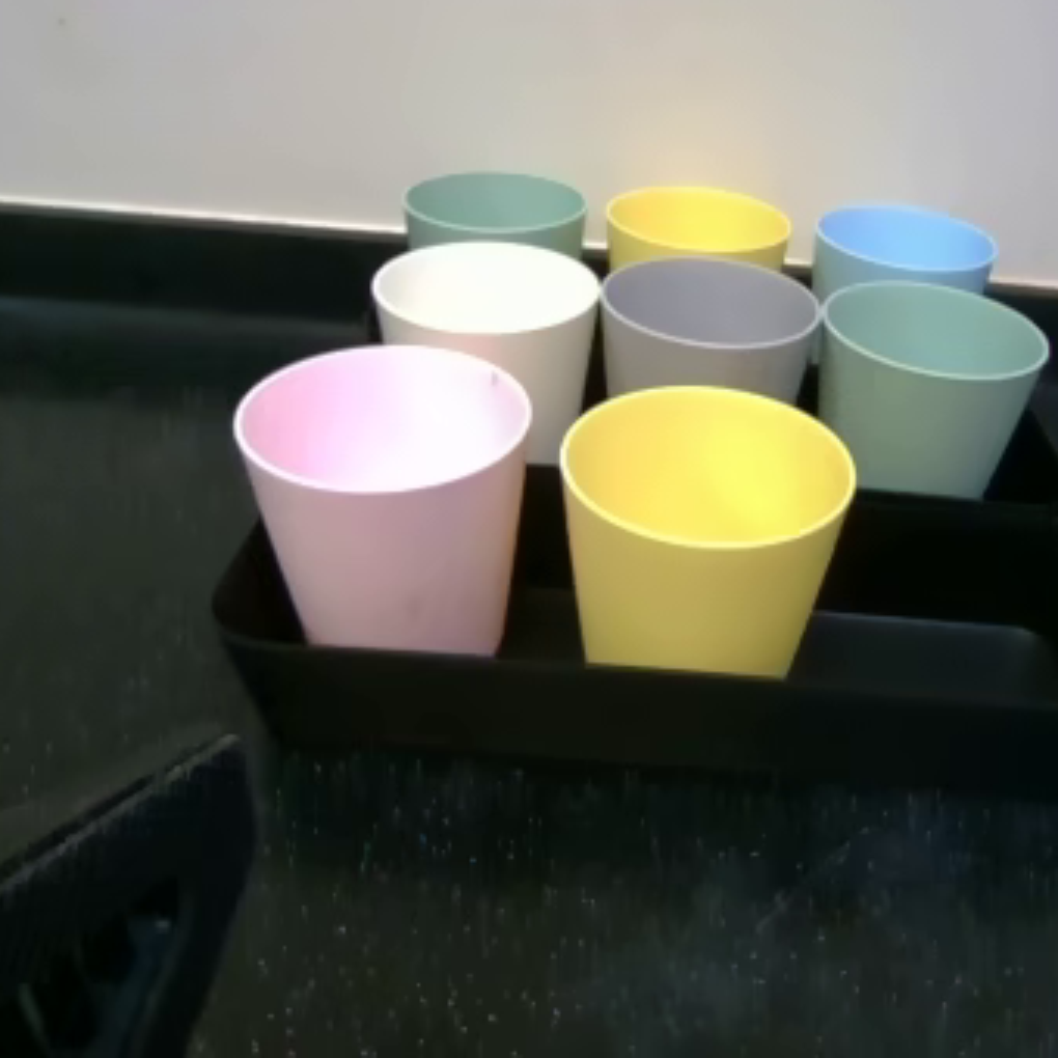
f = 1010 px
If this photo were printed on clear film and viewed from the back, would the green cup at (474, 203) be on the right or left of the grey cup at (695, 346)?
Right
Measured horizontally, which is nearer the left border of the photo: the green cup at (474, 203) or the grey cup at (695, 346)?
The green cup
